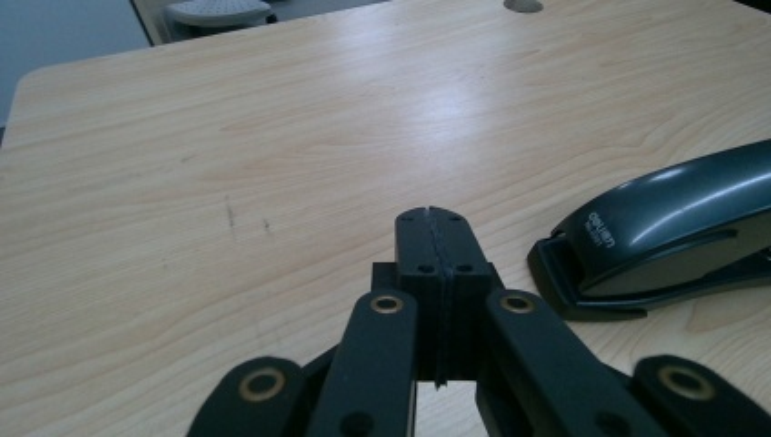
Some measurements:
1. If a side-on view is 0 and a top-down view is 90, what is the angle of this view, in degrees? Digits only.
49
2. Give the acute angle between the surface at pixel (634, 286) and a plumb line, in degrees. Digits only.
1
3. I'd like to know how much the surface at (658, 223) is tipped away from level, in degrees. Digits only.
27
